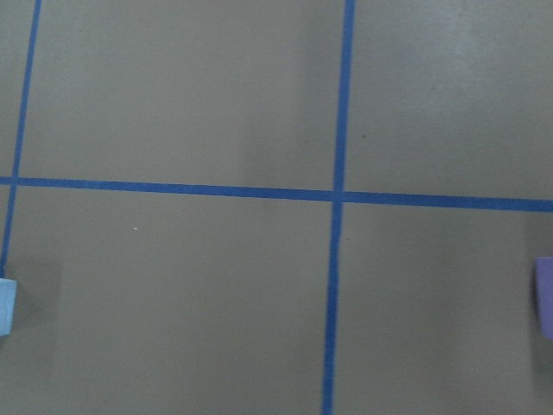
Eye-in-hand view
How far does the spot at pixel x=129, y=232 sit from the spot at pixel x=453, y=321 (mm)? 328 mm
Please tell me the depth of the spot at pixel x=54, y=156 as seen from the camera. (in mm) 472 mm
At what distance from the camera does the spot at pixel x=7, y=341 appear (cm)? 46.0 cm
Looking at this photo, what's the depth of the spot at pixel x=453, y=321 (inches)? 13.0 in
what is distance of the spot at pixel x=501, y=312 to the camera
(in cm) 32.0 cm
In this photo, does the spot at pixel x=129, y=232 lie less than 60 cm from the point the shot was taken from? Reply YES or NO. YES
